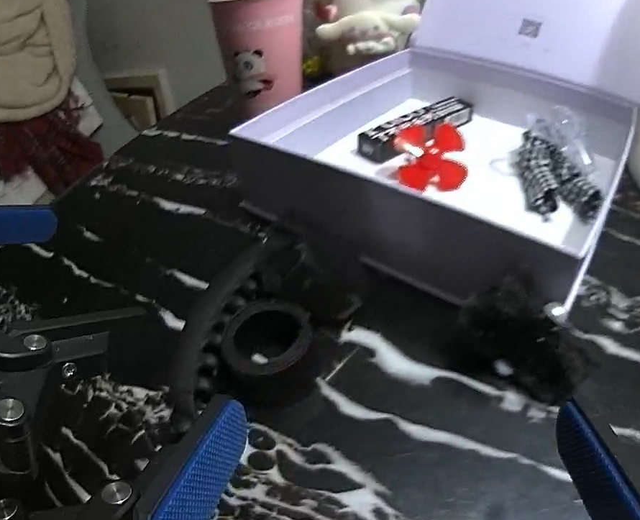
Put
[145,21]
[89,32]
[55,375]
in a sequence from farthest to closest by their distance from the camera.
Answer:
[89,32] > [145,21] > [55,375]

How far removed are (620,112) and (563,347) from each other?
244 mm

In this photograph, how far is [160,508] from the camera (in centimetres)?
7.2

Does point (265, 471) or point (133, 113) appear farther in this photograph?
point (133, 113)

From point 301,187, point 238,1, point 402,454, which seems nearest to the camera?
point 402,454

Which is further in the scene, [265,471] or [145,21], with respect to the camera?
[145,21]

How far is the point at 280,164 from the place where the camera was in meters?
0.258

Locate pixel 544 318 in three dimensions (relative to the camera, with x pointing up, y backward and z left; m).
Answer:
(-0.025, -0.168, -0.094)

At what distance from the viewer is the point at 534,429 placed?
16.6cm

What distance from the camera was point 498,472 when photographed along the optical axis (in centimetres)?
15.6

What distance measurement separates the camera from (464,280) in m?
0.213

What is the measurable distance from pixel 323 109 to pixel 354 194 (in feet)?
0.443

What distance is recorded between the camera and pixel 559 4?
306mm

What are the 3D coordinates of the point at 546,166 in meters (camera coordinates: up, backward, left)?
(0.069, -0.281, -0.158)

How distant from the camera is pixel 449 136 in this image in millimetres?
286

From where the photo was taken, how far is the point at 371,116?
385 mm

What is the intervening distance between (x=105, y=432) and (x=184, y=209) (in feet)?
0.585

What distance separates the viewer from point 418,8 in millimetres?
390

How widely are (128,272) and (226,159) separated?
5.53 inches

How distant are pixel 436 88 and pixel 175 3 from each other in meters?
0.721

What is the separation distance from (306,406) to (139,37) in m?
1.051

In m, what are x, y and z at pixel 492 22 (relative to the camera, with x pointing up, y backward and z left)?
(0.221, -0.342, -0.148)

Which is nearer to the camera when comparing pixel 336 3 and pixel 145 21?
pixel 336 3
